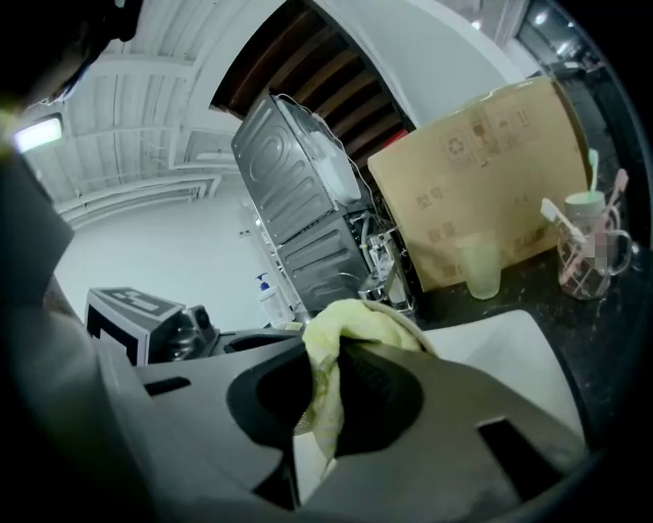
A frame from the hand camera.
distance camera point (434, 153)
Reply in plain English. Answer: That's 0.22 metres.
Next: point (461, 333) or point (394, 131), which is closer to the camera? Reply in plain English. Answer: Point (461, 333) is in front.
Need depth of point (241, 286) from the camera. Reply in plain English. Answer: Estimated at 1.96 metres.
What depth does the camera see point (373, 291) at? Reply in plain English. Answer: That's 0.20 metres.
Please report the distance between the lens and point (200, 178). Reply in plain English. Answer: Somewhere near 1.49 metres.
